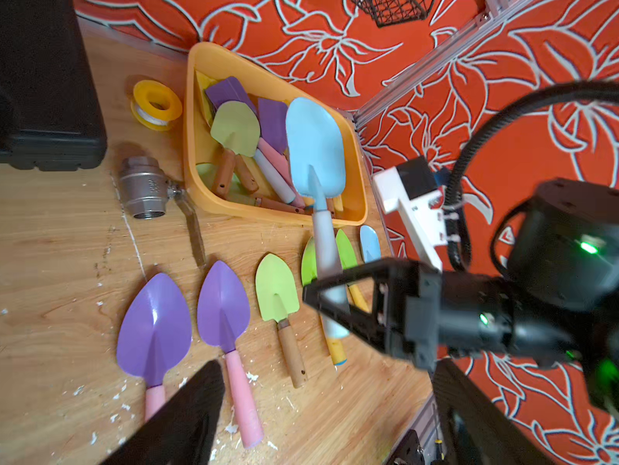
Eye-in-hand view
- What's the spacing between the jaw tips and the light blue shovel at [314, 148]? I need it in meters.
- The gap is 0.197m.
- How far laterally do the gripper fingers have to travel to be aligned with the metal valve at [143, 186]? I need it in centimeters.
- Close to 21.0cm left.
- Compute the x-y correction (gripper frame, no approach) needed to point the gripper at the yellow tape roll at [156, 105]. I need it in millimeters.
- It's 243mm left and 62mm up in the gripper's frame.
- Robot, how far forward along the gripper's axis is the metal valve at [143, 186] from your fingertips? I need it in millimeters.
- I'd say 222mm.
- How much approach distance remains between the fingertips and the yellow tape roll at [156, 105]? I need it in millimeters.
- 342mm more.
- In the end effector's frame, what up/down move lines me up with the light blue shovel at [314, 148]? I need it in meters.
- It's 0.035m up in the gripper's frame.
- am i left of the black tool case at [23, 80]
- no
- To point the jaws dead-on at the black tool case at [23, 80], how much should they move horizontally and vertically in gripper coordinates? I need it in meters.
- Aligning the claw with the black tool case at [23, 80] in gripper coordinates takes 0.274m left and 0.090m up.
